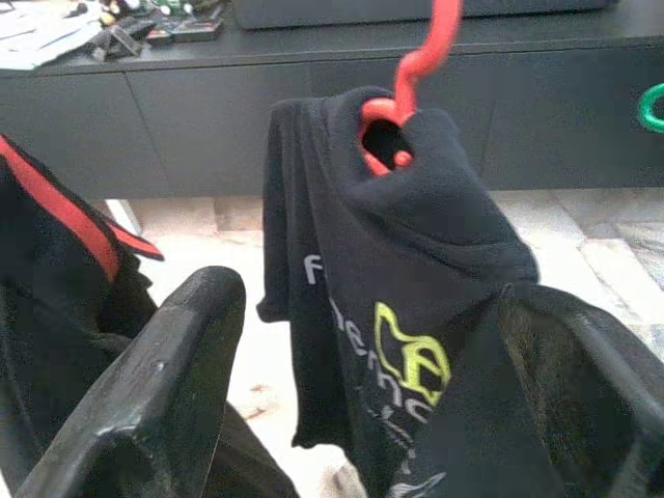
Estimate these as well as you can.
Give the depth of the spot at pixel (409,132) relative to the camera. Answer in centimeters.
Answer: 12.4
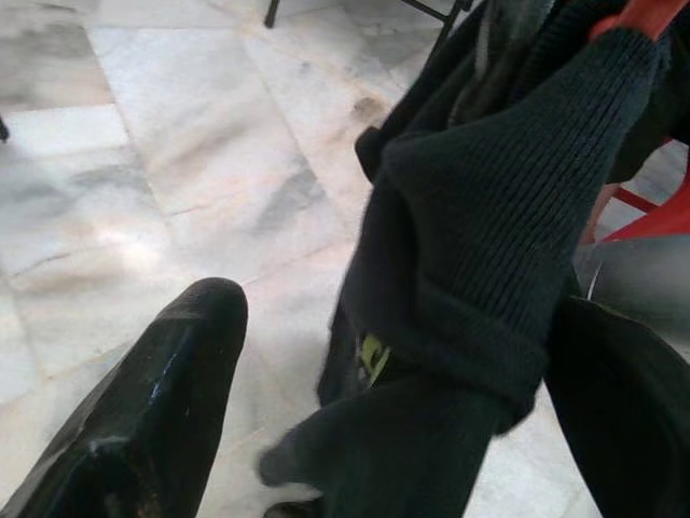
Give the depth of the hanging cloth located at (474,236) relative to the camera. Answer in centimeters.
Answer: 7.5
